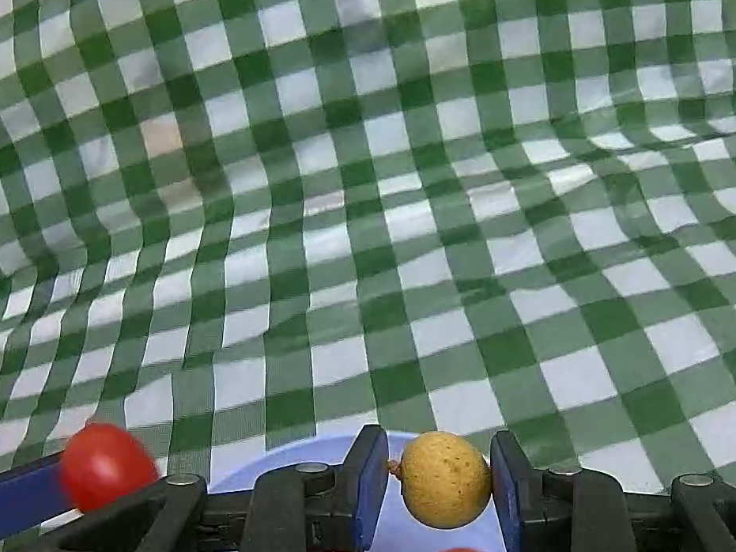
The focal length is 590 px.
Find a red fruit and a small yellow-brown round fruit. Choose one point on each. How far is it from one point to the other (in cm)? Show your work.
Red fruit: at (104, 464), depth ≈ 14.2 cm
Small yellow-brown round fruit: at (443, 474), depth ≈ 12.2 cm
Gap across the image ≈ 9.4 cm
Depth gap = 14.2 − 12.2 = 2.0 cm
Total distance = √(gap across the image² + depth gap²) = √(9.4² + 2.0²) = 9.6 cm
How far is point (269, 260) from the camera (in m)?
0.416
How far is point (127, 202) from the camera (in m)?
0.453
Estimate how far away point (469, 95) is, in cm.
46.8
